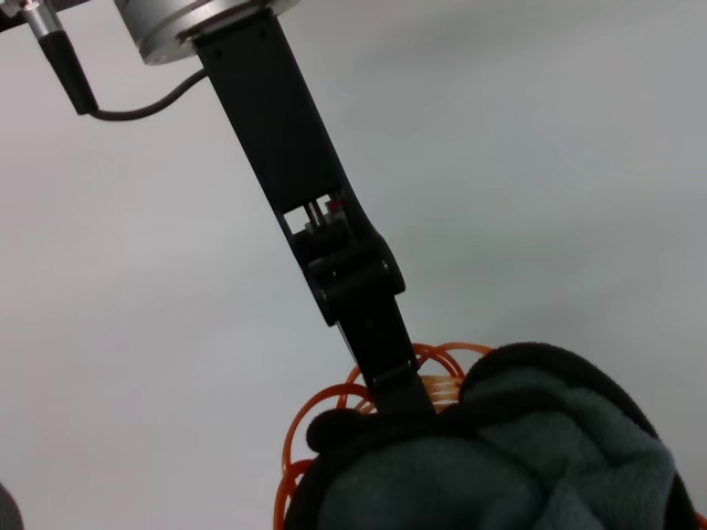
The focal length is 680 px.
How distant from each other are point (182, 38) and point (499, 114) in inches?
11.22

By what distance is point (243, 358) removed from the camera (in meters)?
0.38

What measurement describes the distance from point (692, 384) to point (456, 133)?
0.615ft

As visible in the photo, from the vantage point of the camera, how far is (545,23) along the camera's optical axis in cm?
43.8

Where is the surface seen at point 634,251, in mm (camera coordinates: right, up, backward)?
(158, 4, -364)

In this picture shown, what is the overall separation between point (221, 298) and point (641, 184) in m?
0.24

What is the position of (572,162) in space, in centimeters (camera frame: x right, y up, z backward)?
(13.5, 5.5, -39.2)

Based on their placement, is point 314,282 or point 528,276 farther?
point 528,276

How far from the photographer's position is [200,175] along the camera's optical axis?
1.394 ft

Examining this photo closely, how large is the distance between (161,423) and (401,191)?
0.617 feet

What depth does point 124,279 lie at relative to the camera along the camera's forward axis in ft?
1.34

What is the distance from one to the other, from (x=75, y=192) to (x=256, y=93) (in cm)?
30.2

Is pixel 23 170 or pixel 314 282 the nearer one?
pixel 314 282

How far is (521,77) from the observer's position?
423 mm

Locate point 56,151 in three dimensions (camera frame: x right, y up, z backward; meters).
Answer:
(-0.182, 0.070, -0.453)

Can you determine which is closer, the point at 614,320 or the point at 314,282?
the point at 314,282

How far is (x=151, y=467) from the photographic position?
365 mm

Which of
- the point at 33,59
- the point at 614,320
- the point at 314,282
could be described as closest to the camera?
the point at 314,282

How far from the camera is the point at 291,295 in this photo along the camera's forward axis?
38.5 centimetres

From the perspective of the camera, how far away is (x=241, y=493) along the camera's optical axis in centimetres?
35.2

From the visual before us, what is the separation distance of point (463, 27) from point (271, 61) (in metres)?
0.31

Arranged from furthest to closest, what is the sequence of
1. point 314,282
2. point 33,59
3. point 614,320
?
point 33,59 > point 614,320 > point 314,282

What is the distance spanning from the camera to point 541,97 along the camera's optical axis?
414mm
